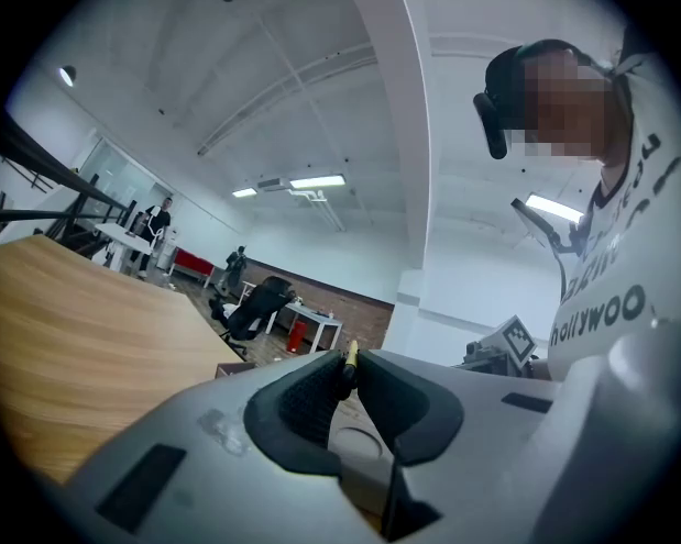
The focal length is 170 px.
Prompt: Which is the far one, point <205, 199> or point <396, 234>?
Response: Probably point <205, 199>.

Prompt: Which is the far one, point <220, 197> or point <285, 176>?
Response: Probably point <220, 197>.

Prompt: Which is the far one, point <327, 120> or point <257, 218>?
Response: Probably point <257, 218>.

